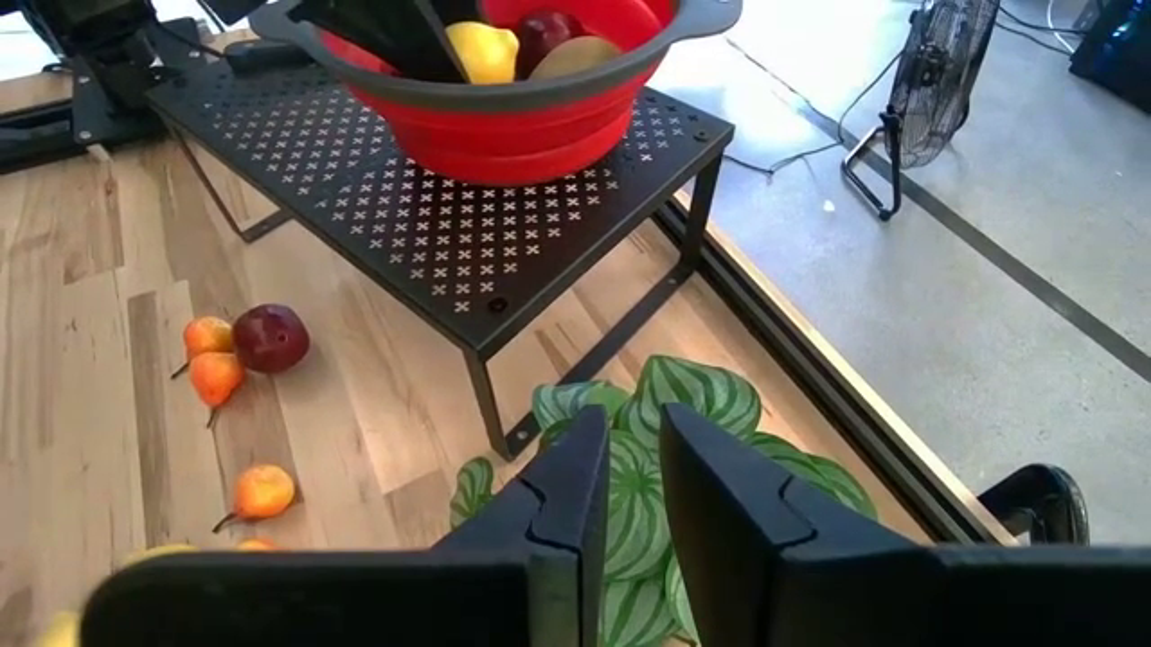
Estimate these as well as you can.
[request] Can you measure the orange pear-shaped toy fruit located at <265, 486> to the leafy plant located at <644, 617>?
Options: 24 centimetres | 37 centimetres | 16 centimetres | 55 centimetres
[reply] 24 centimetres
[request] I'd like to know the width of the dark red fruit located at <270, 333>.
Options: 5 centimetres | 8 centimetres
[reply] 5 centimetres
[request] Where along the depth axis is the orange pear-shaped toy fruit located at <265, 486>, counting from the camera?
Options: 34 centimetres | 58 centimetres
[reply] 34 centimetres
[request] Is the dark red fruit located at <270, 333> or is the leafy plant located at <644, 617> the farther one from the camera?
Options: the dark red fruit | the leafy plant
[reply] the dark red fruit
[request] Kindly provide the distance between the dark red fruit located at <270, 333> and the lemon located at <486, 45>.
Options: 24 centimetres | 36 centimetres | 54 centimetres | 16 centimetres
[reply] 24 centimetres
